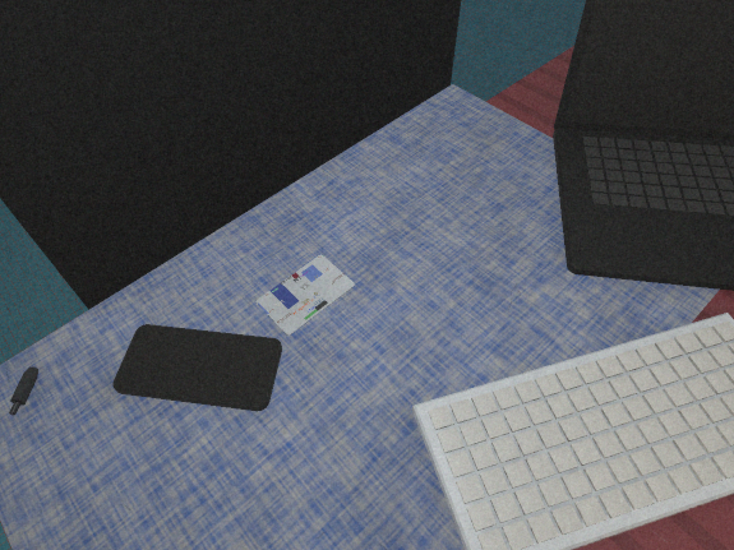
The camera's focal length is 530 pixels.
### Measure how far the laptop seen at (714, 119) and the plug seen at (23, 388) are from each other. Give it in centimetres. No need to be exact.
77 centimetres

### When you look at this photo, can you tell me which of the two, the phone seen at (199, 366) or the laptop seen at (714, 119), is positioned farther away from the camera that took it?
the laptop

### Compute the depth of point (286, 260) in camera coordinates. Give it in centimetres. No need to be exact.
55 centimetres

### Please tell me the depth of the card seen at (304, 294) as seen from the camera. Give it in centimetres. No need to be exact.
52 centimetres

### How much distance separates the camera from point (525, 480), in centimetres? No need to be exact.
41 centimetres

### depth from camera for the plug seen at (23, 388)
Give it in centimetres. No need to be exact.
46 centimetres

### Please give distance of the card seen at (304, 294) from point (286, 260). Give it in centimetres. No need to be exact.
5 centimetres

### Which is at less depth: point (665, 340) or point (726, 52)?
point (665, 340)

